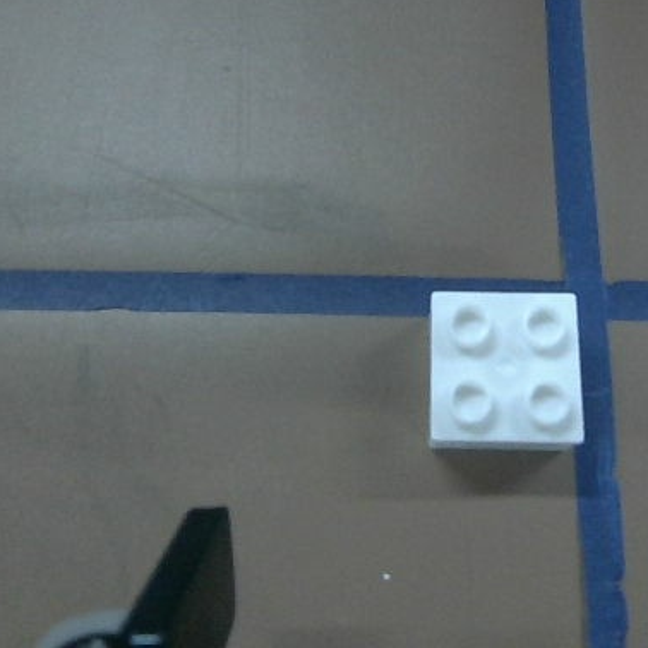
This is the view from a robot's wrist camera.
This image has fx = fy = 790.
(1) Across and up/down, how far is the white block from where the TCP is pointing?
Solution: Slide 0.8 cm right and 3.1 cm up.
